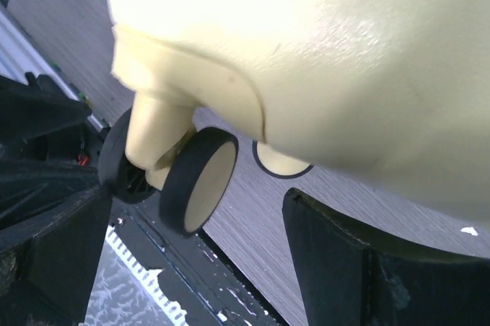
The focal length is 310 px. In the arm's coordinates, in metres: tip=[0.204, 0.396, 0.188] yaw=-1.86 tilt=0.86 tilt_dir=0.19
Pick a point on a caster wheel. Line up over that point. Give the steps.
Caster wheel: at (202, 167)
Where the gripper would land: (195, 194)
Gap right in the picture ≈ 0.013 m
Gap up in the picture ≈ 0.016 m
Picture right, in the arm's axes = (cos(yaw), sin(yaw)) = (cos(-1.86), sin(-1.86)) = (-0.285, -0.958)
Picture up, in the arm's axes = (-sin(yaw), cos(yaw)) = (0.958, -0.285)
Move = gap right · picture right + gap up · picture up = 0.013 · (-0.285, -0.958) + 0.016 · (0.958, -0.285) = (0.012, -0.017) m
Target = tip + move = (0.204, 0.396) + (0.012, -0.017) = (0.216, 0.379) m
Distance to move = √(0.012² + (-0.017)²) = 0.021 m
Already lined up (within 0.02 m)? 0.021 ≥ 0.02, so no
